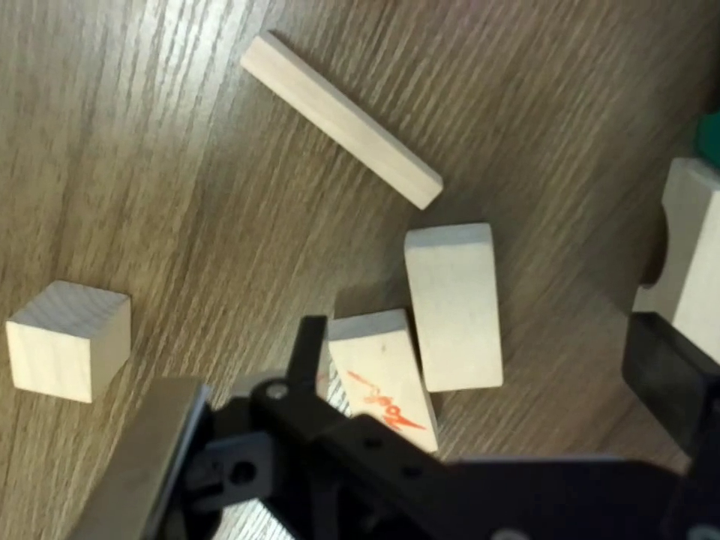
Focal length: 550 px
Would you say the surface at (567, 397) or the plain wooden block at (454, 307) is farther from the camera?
the surface at (567, 397)

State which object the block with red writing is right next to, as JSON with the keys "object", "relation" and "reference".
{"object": "block with red writing", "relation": "next to", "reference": "plain rectangular wooden block"}

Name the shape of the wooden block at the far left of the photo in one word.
Cube

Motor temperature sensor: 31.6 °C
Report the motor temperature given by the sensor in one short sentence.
The motor temperature is 31.6 °C.

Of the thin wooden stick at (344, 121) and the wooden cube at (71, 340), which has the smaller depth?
the thin wooden stick

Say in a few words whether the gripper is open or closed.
The gripper is open.

